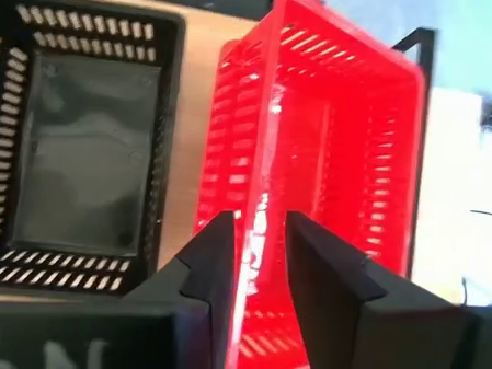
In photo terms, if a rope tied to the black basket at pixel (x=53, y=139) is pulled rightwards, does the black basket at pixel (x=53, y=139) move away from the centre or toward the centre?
Toward the centre
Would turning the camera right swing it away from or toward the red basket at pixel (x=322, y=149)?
Toward
